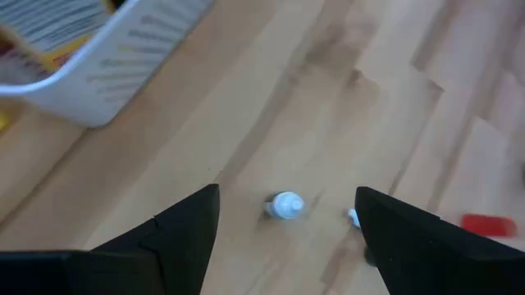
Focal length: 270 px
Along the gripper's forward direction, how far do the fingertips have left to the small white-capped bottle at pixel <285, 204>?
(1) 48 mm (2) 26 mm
(1) 48 mm
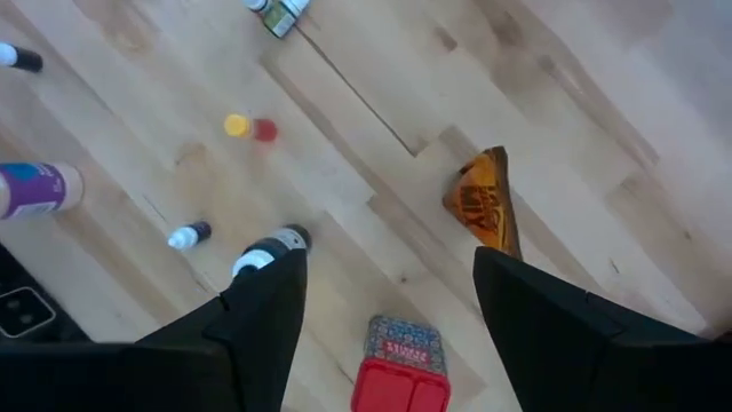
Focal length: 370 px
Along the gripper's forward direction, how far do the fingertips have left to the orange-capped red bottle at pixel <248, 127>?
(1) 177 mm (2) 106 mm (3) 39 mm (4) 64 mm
(1) 177 mm
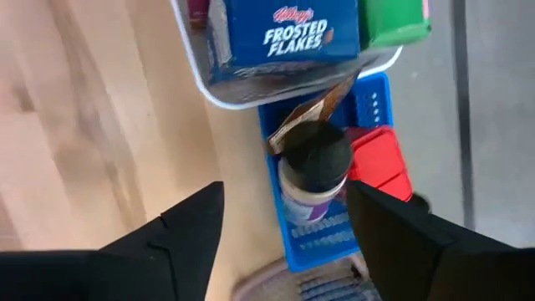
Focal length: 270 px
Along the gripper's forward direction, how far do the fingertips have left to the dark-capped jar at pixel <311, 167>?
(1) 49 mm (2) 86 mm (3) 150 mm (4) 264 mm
(1) 49 mm
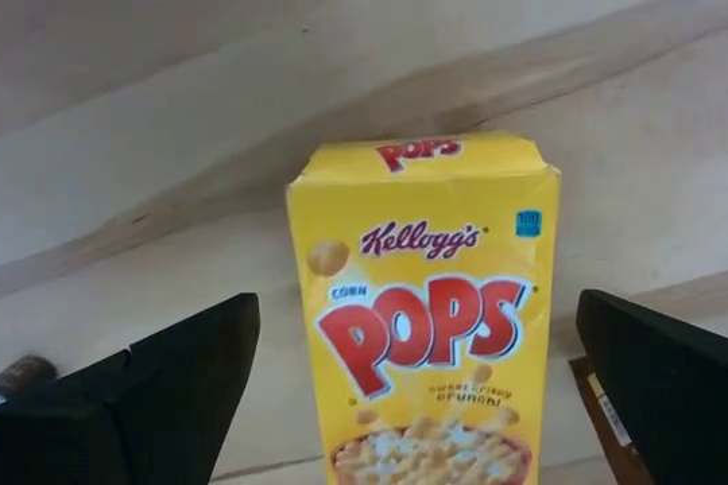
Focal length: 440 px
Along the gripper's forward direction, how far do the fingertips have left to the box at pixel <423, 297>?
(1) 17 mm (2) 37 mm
(1) 17 mm
